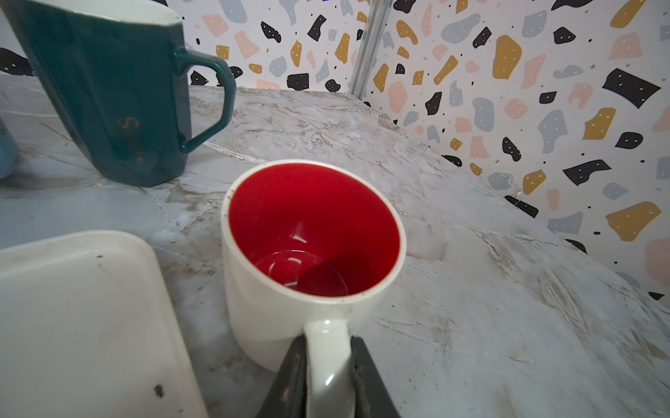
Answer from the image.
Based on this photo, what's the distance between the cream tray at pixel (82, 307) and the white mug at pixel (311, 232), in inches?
~5.1 inches

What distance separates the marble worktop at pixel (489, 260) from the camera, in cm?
~25.2 centimeters

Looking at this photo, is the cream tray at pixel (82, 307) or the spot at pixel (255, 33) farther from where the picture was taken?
The spot at pixel (255, 33)

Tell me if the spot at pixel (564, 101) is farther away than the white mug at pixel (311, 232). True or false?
True

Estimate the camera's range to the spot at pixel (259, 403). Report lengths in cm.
~11.9 centimeters

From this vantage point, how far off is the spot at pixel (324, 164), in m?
~0.135 meters

